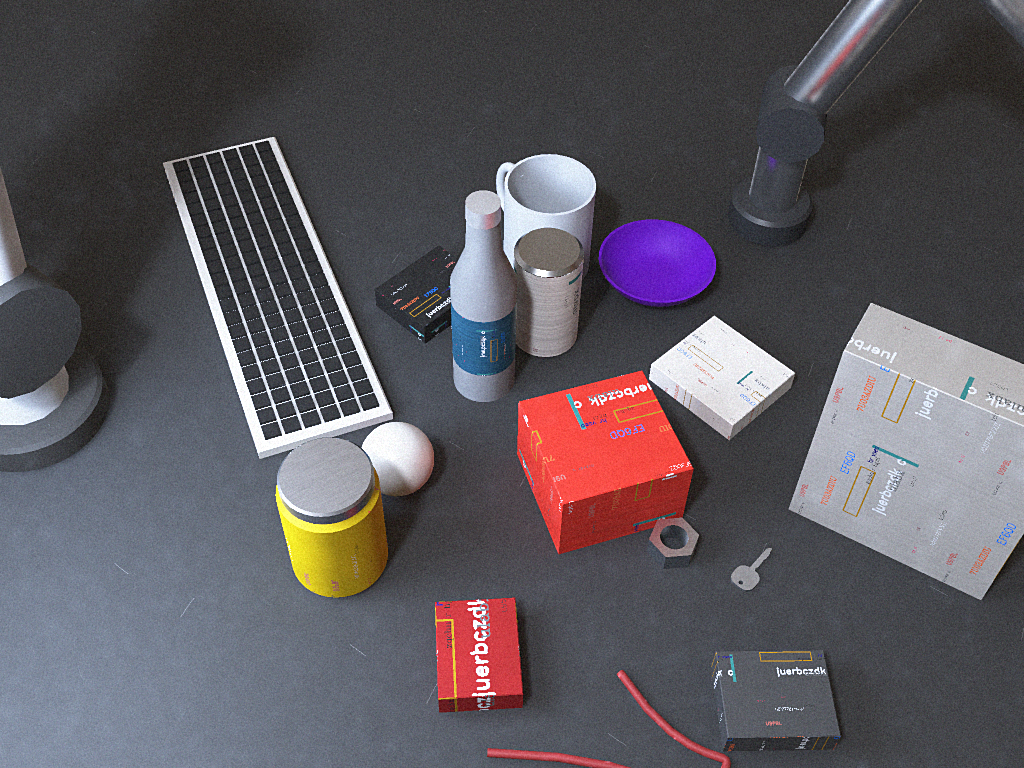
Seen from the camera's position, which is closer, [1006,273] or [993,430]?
[993,430]

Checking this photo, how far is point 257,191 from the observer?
4.350ft

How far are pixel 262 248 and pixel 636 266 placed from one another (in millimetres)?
397

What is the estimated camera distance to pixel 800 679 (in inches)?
37.66

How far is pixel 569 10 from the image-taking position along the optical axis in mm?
1583

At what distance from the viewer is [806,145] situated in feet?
3.938

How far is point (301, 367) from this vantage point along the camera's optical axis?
1171mm

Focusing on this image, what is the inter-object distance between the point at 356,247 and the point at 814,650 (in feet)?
2.093

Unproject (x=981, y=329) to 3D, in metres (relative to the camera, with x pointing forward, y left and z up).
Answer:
(1.235, -0.482, 0.056)

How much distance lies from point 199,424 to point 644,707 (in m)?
0.494

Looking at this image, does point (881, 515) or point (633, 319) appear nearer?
point (881, 515)

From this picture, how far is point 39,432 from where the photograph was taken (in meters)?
1.091

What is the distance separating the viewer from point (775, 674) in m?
0.959

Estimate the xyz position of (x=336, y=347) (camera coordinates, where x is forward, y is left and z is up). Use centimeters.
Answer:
(118.8, 17.3, 3.6)

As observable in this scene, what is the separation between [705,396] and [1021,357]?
33.9 centimetres

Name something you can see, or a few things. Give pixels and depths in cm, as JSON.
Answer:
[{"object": "ball", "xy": [400, 457], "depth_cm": 104.7}, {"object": "bowl", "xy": [657, 262], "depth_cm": 128.3}]

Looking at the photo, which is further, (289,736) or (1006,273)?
(1006,273)

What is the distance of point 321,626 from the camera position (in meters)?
1.010
